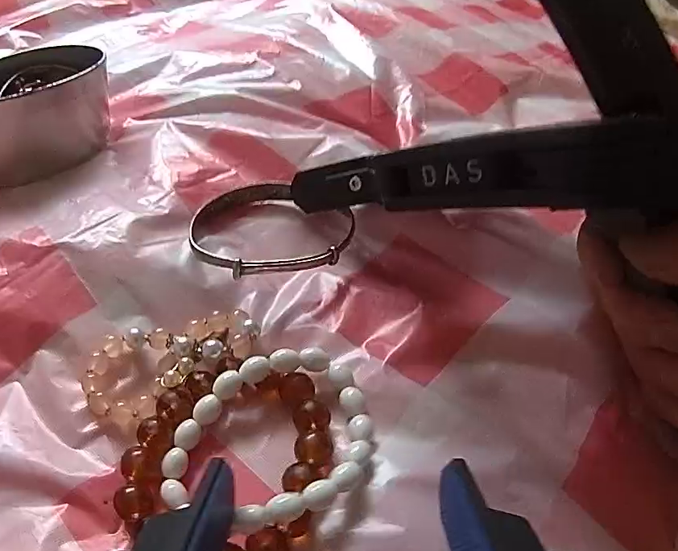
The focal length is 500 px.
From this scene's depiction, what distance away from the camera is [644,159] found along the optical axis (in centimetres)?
9.8

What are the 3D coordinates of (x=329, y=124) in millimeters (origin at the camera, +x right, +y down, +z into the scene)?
(-5, -84, 267)

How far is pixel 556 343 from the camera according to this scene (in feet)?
0.569

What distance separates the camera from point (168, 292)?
0.584ft

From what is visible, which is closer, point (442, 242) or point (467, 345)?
point (467, 345)

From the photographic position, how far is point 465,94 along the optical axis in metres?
0.344

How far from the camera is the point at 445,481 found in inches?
4.46

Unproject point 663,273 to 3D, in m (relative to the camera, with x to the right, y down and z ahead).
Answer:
(0.091, -0.004, 0.119)

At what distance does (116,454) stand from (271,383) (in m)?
0.055

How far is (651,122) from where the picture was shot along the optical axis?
9.7 cm

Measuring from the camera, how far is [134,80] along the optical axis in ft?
0.963

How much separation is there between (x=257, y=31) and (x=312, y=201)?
0.754ft

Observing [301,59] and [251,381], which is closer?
[251,381]

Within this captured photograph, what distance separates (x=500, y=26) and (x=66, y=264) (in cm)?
50.6

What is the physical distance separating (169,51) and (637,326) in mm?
338

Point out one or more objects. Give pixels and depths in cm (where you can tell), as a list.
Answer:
- white oval-bead bracelet [293, 442]
- upright round steel tin [27, 116]: 20.1 cm
- thin silver metal bangle [273, 233]
- peach-and-pearl bracelet [144, 362]
- amber round-bead bracelet [225, 458]

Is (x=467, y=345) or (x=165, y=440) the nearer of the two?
(x=165, y=440)

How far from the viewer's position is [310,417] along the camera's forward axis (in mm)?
148
